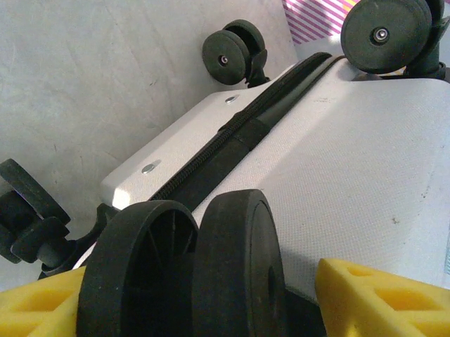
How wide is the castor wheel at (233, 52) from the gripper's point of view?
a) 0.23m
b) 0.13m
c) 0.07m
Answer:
c
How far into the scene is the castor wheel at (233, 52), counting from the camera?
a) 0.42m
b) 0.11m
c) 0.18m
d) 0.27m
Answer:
d
